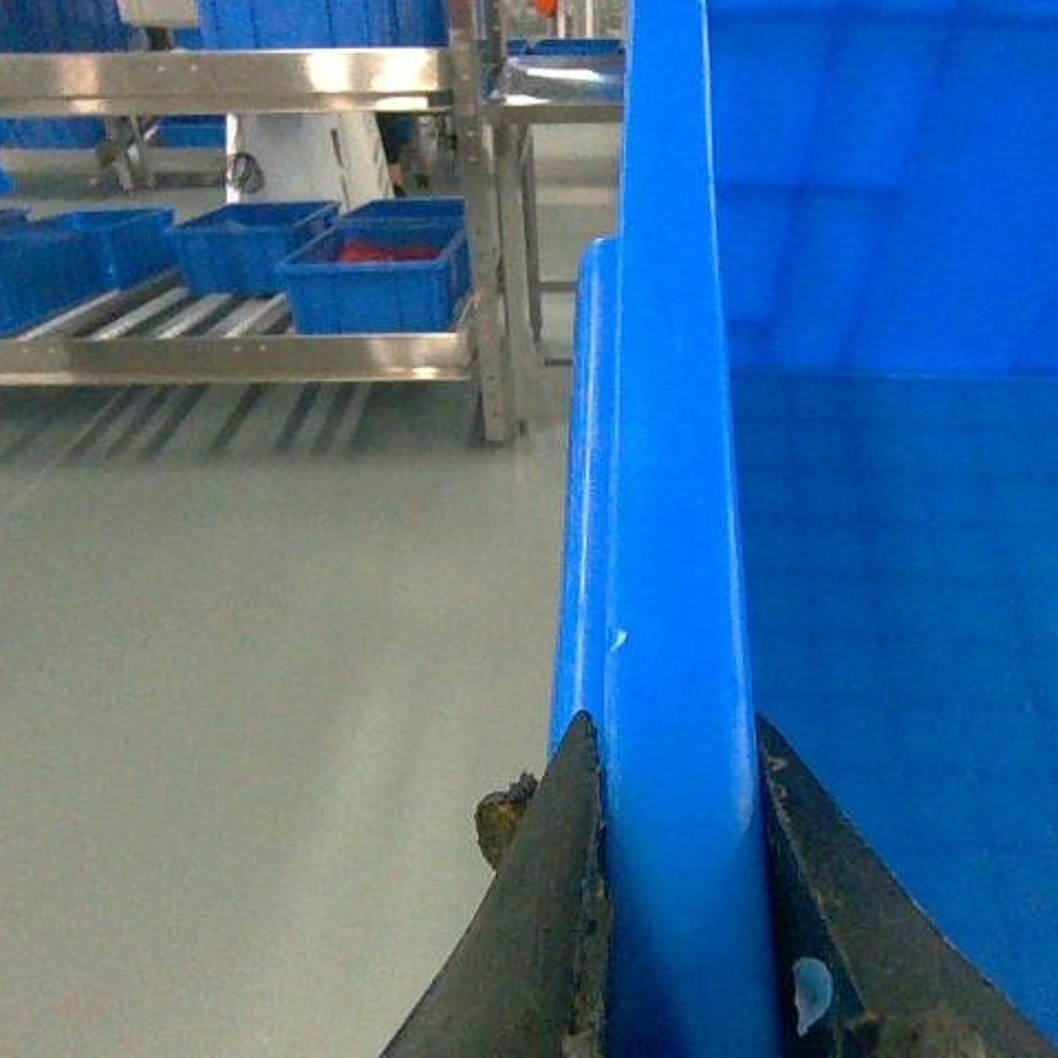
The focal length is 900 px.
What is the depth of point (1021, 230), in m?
0.27
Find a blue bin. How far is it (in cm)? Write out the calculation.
Location: (402, 296)
Edge pixels: (283, 278), (468, 274)
Span in the image = √((468 - 283)² + (278 - 274)²) = 185 px
Real span ≈ 36.6 cm
Distance from the camera = focal length × real span / span in the image = 900 × 36.6 / 185 = 178.1 cm
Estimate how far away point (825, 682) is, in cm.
26.4
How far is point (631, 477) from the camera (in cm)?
10.5
